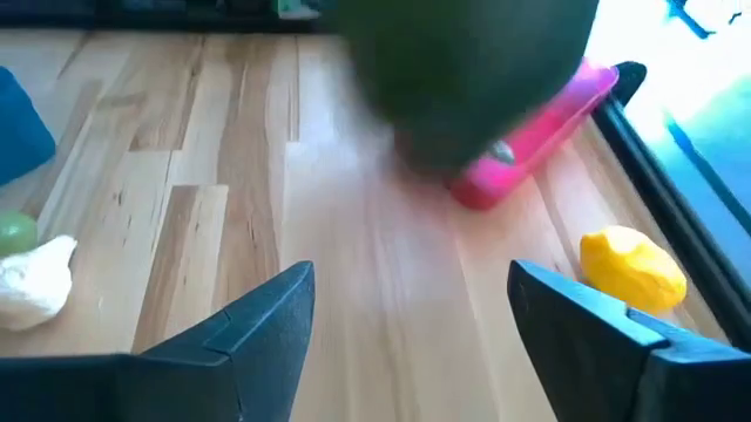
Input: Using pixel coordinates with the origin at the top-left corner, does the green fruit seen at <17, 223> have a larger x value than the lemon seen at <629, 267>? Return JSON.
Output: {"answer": "no"}
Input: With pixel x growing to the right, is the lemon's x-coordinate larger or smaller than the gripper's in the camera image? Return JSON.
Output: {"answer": "larger"}
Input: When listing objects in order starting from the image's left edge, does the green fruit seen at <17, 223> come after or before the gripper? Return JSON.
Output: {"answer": "before"}
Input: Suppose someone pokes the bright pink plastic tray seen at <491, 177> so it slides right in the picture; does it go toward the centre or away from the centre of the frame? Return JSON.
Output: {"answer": "away from the centre"}
